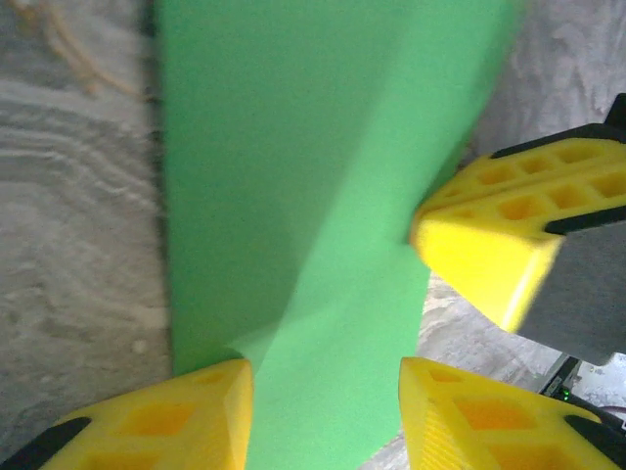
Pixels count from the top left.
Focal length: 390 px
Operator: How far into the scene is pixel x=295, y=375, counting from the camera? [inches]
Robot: about 4.2 inches
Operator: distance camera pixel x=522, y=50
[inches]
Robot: about 5.6 inches
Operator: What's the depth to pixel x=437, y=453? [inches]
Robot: about 2.6 inches
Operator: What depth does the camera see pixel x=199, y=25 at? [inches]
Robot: about 2.4 inches
